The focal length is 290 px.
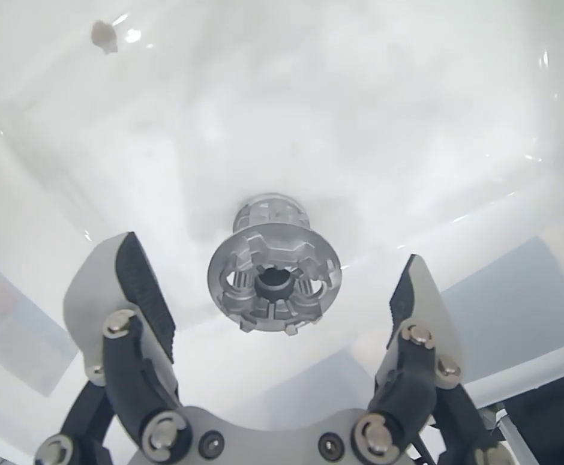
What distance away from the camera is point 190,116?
0.450 feet

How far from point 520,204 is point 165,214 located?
209 mm

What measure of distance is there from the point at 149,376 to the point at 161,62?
12.9 cm

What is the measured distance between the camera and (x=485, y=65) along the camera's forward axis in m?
0.14

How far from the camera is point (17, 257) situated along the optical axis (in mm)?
161

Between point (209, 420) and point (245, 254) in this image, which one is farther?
point (245, 254)

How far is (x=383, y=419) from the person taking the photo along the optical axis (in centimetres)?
6.3

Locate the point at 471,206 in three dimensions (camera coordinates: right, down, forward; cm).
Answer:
(11.0, -1.5, 17.5)

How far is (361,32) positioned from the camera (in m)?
0.13

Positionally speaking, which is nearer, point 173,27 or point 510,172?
point 173,27

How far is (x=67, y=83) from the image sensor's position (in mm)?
124

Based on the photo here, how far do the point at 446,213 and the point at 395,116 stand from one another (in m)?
0.07

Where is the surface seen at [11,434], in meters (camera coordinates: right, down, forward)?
(-0.282, 0.210, 0.246)

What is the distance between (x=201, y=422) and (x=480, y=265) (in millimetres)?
203

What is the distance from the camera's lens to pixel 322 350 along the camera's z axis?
0.22 metres

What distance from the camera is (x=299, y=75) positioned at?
0.443 feet
